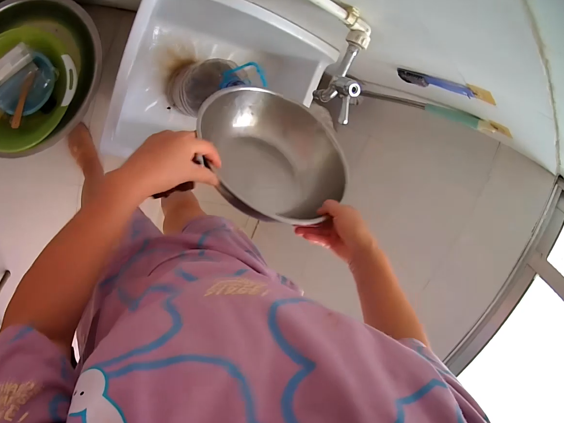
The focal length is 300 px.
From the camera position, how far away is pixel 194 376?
144mm

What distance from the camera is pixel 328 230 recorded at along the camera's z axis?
49.3cm

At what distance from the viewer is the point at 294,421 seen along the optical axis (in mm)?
148

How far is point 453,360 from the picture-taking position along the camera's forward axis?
58.8cm

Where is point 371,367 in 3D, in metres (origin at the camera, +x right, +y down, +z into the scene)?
(0.067, 0.107, 0.183)

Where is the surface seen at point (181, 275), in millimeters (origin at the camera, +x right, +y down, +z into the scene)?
(-96, 61, 269)

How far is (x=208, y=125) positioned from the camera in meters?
0.46

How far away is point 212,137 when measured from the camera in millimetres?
485

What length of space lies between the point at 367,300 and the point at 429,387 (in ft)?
0.74

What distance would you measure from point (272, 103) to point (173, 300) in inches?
16.98

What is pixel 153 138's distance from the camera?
13.21 inches

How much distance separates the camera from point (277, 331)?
20.3 centimetres

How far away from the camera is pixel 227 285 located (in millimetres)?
245

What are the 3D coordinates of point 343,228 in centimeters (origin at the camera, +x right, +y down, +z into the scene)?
(9.3, 2.4, 44.3)
